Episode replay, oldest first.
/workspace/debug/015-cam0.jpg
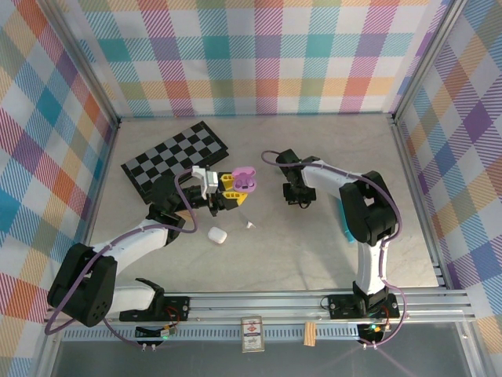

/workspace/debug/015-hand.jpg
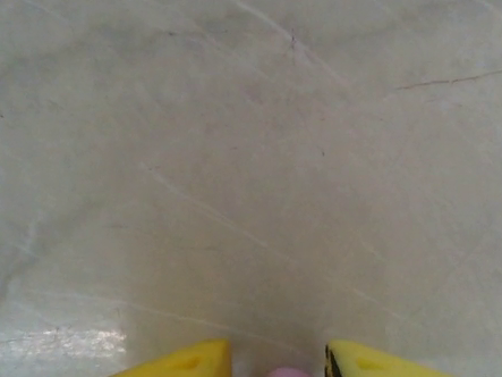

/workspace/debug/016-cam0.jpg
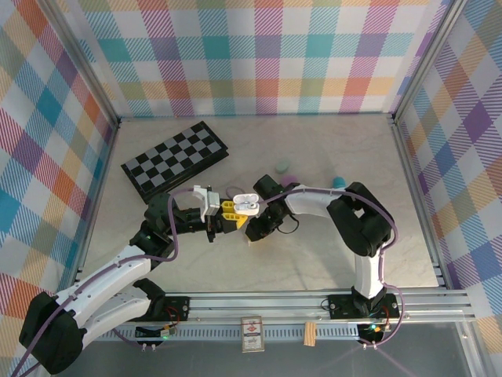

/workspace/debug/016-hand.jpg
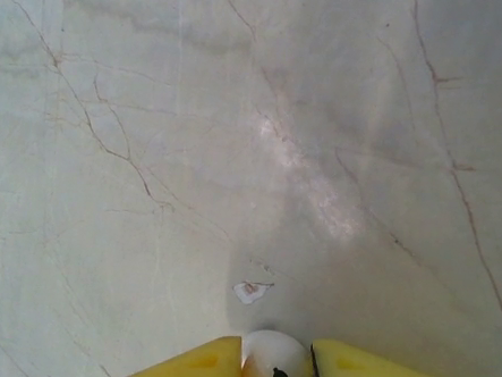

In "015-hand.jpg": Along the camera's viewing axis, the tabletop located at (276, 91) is three inches out.
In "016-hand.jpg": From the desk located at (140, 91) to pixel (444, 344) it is four inches.
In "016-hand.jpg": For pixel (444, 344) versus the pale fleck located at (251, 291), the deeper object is the pale fleck located at (251, 291).
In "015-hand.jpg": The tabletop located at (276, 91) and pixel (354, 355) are two inches apart.
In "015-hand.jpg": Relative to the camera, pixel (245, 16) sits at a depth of three inches.
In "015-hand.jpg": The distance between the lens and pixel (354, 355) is three inches.
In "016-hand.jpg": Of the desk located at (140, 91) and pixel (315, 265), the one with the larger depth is the desk located at (140, 91).
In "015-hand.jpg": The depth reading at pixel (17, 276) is three inches.
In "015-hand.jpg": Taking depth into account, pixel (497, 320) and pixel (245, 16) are three inches apart.
